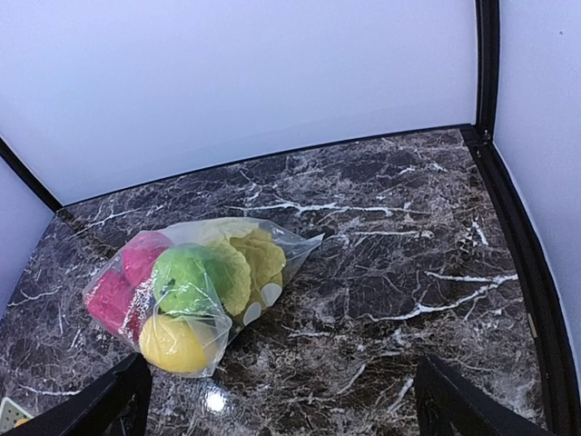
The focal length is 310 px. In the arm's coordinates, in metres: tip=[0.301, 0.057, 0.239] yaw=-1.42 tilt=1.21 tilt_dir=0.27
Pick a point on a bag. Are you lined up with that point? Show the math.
Bag: at (176, 294)
Going straight down, the gripper lands at: (356, 424)
Offset right in the image ~ -0.140 m
Offset up in the image ~ 0.109 m
Image right, in the arm's axes = (cos(yaw), sin(yaw)) = (cos(-1.42), sin(-1.42)) = (0.150, -0.989)
Image up, in the arm's axes = (-sin(yaw), cos(yaw)) = (0.989, 0.150)
Move = offset right * image right + offset up * image up = -0.140 * (0.150, -0.989) + 0.109 * (0.989, 0.150) = (0.087, 0.155) m
Target = tip + move = (0.301, 0.057) + (0.087, 0.155) = (0.388, 0.212) m
Distance to move = sqrt(0.087**2 + 0.155**2) = 0.178 m
Lined up (within 0.02 m)? 0.178 >= 0.02, so no
